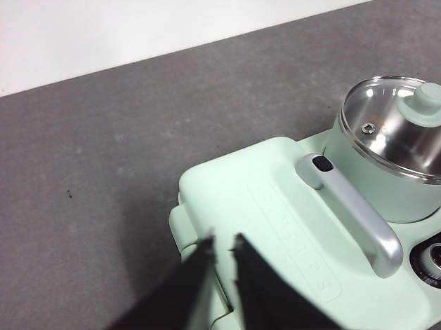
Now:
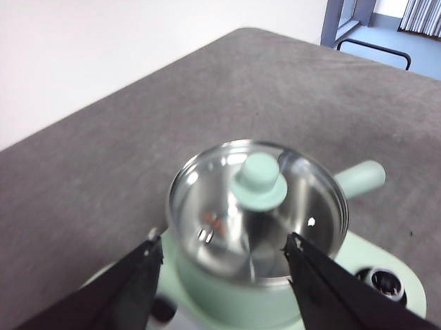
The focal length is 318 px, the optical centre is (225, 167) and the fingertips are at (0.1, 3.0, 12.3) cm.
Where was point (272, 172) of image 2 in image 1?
out of view
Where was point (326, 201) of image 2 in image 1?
out of view
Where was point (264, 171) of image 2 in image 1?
[435, 97]
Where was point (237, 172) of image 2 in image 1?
[406, 96]
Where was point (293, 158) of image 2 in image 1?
out of view
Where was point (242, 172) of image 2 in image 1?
[415, 94]
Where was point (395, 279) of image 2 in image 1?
out of view
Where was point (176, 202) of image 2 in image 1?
[350, 102]
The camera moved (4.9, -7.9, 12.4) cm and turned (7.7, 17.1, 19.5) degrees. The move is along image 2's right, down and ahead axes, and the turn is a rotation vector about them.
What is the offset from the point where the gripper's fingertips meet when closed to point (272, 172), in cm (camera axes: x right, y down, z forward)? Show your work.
In image 1: out of view, so can't triangulate
Depth by eye ≈ 25.8 cm
Right of the camera = (x − centre x) × depth / focal length = (272 − 225) × 25.8 / 318 = 3.8 cm
Down from the camera = (y − centre y) × depth / focal length = (172 − 167) × 25.8 / 318 = 0.4 cm
From the fingertips = (right, down, depth) − fingertips = (3.8, 0.4, 25.8) − (0.1, 3.0, 12.3) = (3.7, -2.6, 13.5) cm
Between the fingers? no
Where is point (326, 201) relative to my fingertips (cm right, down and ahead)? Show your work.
In image 1: out of view, so can't triangulate
Depth by eye ≈ 30.3 cm
Right of the camera = (x − centre x) × depth / focal length = (326 − 225) × 30.3 / 318 = 9.6 cm
Down from the camera = (y − centre y) × depth / focal length = (201 − 167) × 30.3 / 318 = 3.2 cm
From the fingertips = (right, down, depth) − fingertips = (9.6, 3.2, 30.3) − (0.1, 3.0, 12.3) = (9.5, 0.2, 18.0) cm
Between the fingers? no
